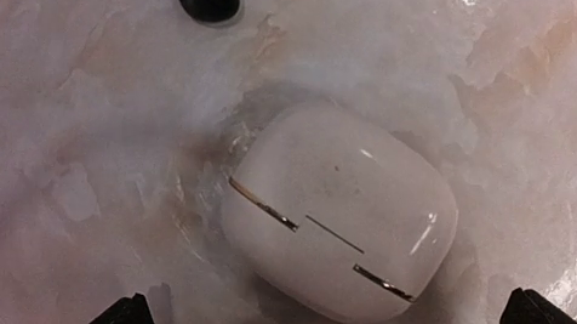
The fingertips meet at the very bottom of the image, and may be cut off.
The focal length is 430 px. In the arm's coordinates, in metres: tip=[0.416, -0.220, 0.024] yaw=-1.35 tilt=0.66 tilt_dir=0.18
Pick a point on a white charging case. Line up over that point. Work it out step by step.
White charging case: pixel (337, 214)
Where the gripper would land: (326, 323)
Error right in the image ≈ 0.003 m
Error up in the image ≈ 0.027 m
Image right, in the arm's axes = (cos(yaw), sin(yaw)) = (cos(-1.35), sin(-1.35)) = (0.219, -0.976)
Image up, in the arm's axes = (-sin(yaw), cos(yaw)) = (0.976, 0.219)
Move = error right * image right + error up * image up = 0.003 * (0.219, -0.976) + 0.027 * (0.976, 0.219) = (0.027, 0.003) m
Goal = tip + move = (0.416, -0.220) + (0.027, 0.003) = (0.443, -0.217) m
Distance to move = sqrt(0.027^2 + 0.003^2) = 0.027 m
Lined up to begin with (within 0.02 m)? 0.027 >= 0.02, so no
